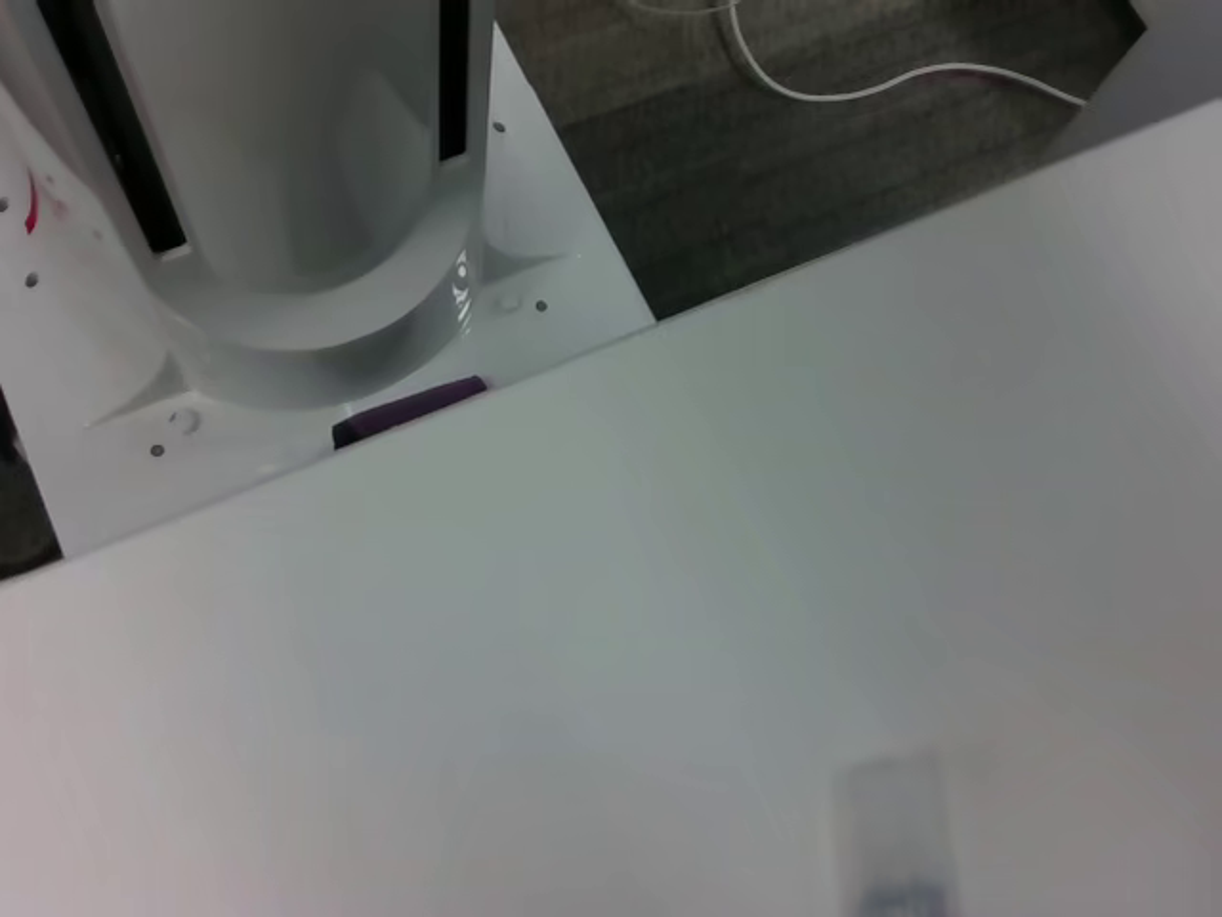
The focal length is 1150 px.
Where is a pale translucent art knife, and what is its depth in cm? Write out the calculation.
Location: (896, 833)
Edges: (837, 845), (947, 834)
Size in pixels = sqrt((947 - 837)**2 + (845 - 834)**2) = 111 px
Real size ~ 1.9 cm
Depth = focal length * real size / size in pixels = 1150 * 1.9 / 111 = 19.7 cm
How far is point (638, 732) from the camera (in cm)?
19.5
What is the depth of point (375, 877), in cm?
18.2
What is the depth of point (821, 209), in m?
1.154
